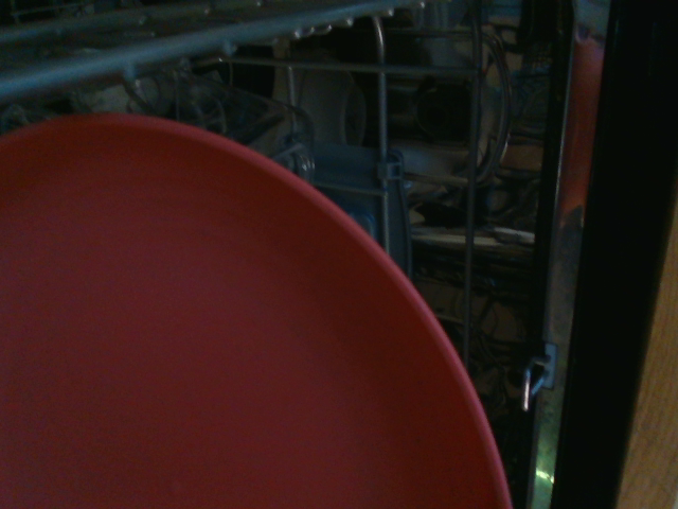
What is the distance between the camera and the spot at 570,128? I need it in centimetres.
28.4

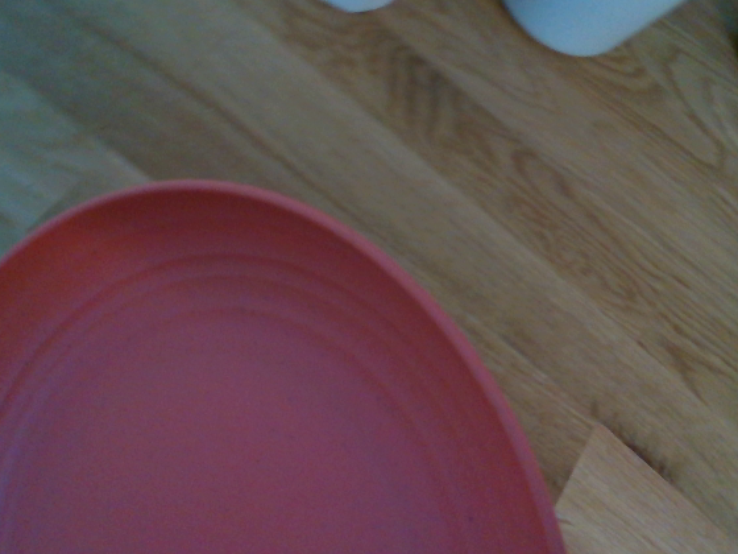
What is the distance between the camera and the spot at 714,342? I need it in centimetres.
42.8

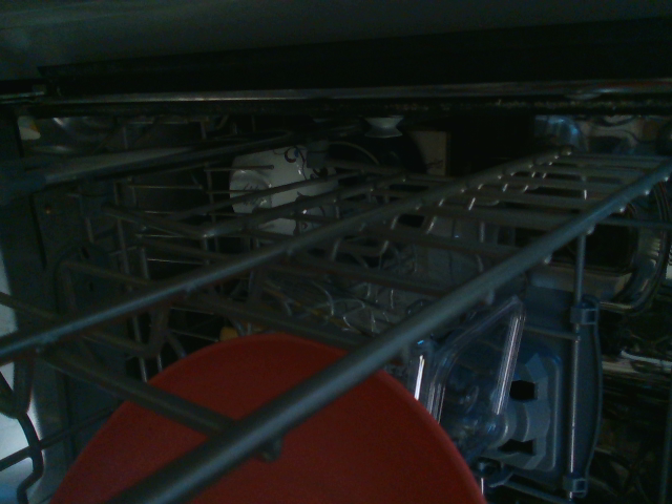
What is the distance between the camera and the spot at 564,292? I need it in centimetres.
38.2

